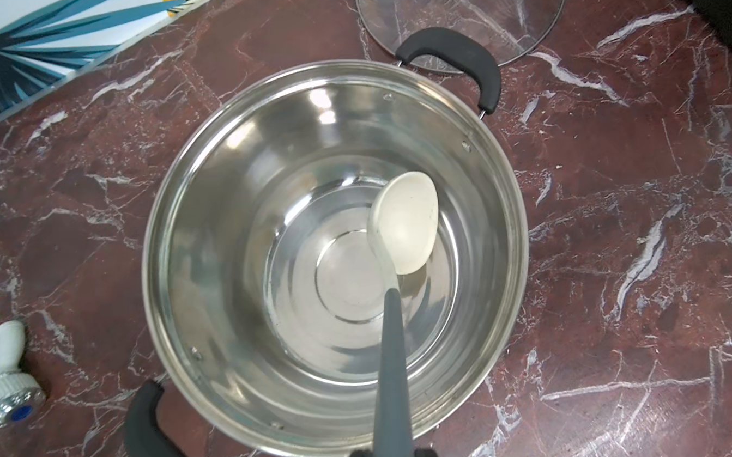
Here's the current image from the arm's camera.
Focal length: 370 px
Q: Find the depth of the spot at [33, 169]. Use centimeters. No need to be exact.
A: approximately 45 cm
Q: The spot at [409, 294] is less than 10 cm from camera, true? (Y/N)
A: N
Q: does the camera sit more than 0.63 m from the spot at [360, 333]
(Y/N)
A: N
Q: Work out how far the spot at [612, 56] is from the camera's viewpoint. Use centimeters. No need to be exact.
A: approximately 40 cm
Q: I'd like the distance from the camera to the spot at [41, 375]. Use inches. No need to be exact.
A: approximately 15 in
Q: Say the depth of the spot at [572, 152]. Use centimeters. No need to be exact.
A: approximately 37 cm
